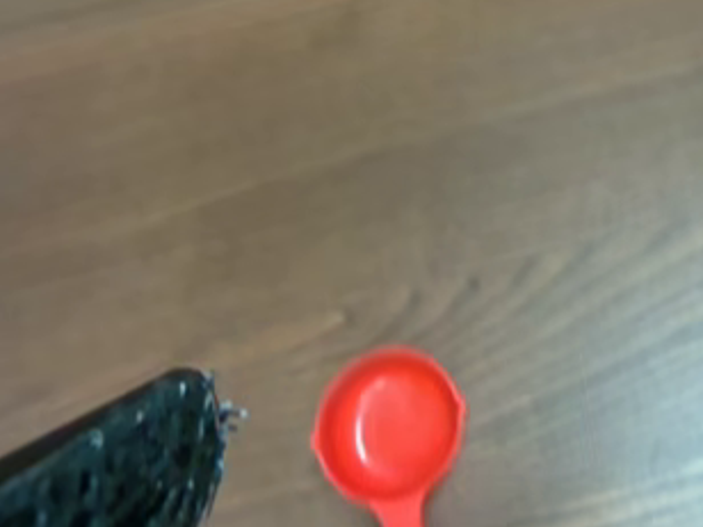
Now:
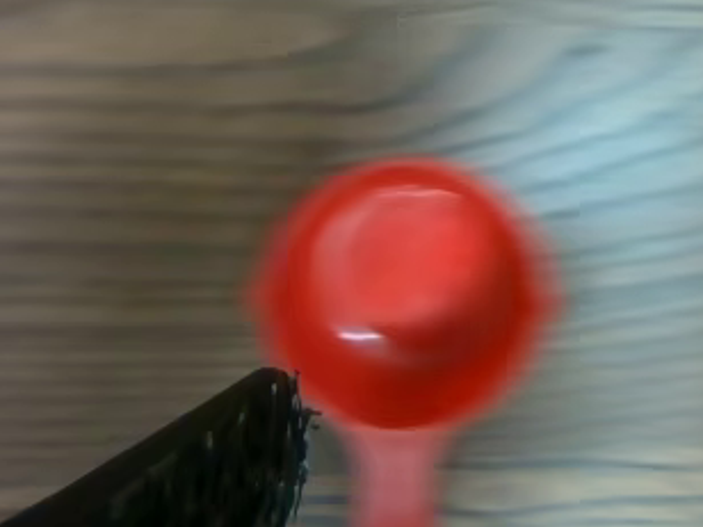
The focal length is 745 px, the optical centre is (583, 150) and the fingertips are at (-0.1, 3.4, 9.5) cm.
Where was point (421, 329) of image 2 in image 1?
[402, 446]
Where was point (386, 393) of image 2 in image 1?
[386, 483]
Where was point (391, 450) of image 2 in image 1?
[393, 512]
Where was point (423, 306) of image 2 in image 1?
[402, 433]
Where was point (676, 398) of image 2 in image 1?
[578, 462]
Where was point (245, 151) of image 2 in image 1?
[310, 389]
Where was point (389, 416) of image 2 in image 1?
[388, 495]
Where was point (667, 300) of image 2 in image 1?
[557, 404]
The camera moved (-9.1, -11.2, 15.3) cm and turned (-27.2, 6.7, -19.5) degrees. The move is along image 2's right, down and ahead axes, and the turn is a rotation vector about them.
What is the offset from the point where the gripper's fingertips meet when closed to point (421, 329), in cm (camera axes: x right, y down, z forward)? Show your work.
In image 1: (402, 446)
Lens distortion: small
With the camera's turn undone = (402, 446) rotated by (27.2, -6.7, 19.5) degrees = (289, -2)
Parallax in y = -2 - 329 = -331 px
Pixels from centre = -2 - 150 = -152 px
Depth = (focal length * move down - pixels from centre * move ahead) / parallax = (745 * (-11.2) - (-152) * 15.3) / (-331) = (-8344 - (-2325.6)) / (-331) = -6018.4 / (-331) = 18.2 cm
Right of the camera = (x - centre x) * depth / focal length = (421 - 583) * 18.2 / 745 = -4.0 cm
Down from the camera = (y - centre y) * depth / focal length = (329 - 150) * 18.2 / 745 = 4.4 cm
Offset = (right, down, depth) - fingertips = (-4.0, 4.4, 18.2) - (-0.1, 3.4, 9.5) = (-3.9, 1.0, 8.7) cm
Is that point where the fingertips would close? no
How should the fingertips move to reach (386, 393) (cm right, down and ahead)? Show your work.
In image 1: (386, 483)
Lens distortion: small
With the camera's turn undone = (386, 483) rotated by (27.2, -6.7, 19.5) degrees = (267, 26)
Parallax in y = 26 - 393 = -367 px
Pixels from centre = 26 - 150 = -124 px
Depth = (focal length * move down - pixels from centre * move ahead) / parallax = (745 * (-11.2) - (-124) * 15.3) / (-367) = (-8344 - (-1897.2)) / (-367) = -6446.8 / (-367) = 17.6 cm
Right of the camera = (x - centre x) * depth / focal length = (386 - 583) * 17.6 / 745 = -4.7 cm
Down from the camera = (y - centre y) * depth / focal length = (393 - 150) * 17.6 / 745 = 5.7 cm
Offset = (right, down, depth) - fingertips = (-4.7, 5.7, 17.6) - (-0.1, 3.4, 9.5) = (-4.6, 2.3, 8.1) cm
Is that point where the fingertips would close? no
